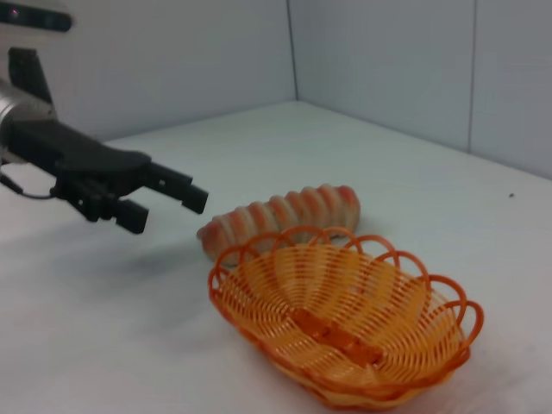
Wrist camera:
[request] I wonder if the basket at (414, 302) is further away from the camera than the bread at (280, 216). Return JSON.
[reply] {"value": false}
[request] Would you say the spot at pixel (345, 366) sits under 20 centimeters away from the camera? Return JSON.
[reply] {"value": false}
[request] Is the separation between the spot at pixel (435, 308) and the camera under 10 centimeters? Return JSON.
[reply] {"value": false}
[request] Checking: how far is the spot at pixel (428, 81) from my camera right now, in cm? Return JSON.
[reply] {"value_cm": 65.4}
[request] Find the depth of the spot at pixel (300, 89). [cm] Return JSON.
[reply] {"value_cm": 94.1}
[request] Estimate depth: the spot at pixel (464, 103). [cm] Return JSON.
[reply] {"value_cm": 61.3}
